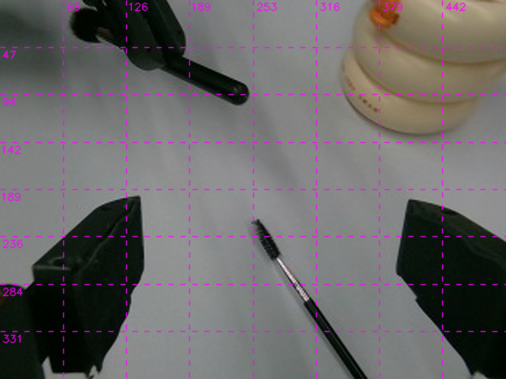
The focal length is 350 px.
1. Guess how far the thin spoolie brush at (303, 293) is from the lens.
8.0 inches
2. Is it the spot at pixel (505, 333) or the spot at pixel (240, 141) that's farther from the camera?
the spot at pixel (240, 141)
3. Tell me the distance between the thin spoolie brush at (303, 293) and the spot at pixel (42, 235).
6.6 inches
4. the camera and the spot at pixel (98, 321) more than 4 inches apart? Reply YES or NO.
NO
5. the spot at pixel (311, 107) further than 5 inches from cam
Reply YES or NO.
YES
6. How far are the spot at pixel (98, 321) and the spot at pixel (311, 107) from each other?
9.2 inches
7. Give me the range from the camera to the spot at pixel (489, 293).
2.8 inches
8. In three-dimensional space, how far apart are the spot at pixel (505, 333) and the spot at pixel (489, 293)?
0.3 inches
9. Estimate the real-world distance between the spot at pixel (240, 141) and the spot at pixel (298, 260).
3.8 inches
